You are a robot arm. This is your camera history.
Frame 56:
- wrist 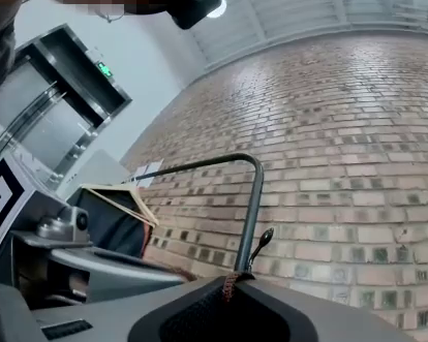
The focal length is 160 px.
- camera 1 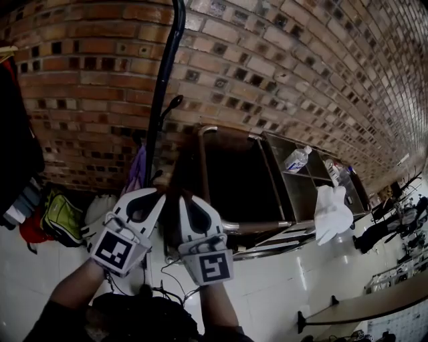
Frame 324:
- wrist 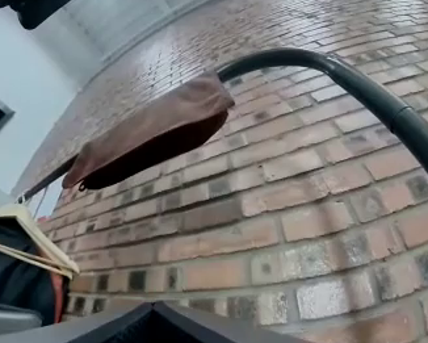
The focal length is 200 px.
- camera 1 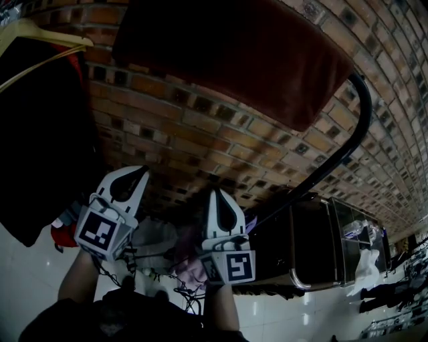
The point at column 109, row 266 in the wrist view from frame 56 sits 87 millimeters from the camera.
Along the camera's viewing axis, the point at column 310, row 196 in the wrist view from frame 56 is 494 millimeters out.
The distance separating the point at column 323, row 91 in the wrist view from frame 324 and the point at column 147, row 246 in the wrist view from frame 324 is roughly 588 millimeters.
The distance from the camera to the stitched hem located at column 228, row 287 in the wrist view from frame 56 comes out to 87 millimeters.
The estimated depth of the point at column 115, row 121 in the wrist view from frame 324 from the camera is 987 millimeters.
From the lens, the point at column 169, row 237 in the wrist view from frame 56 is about 718 millimeters away.
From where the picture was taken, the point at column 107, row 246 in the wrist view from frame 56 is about 638 millimeters away.
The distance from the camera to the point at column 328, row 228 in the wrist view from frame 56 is 388 millimeters.
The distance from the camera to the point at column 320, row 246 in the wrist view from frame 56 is 370 millimeters.
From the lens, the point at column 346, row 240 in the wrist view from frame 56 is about 335 millimeters away.
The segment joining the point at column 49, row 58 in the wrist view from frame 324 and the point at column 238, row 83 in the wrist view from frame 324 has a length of 3808 millimeters.
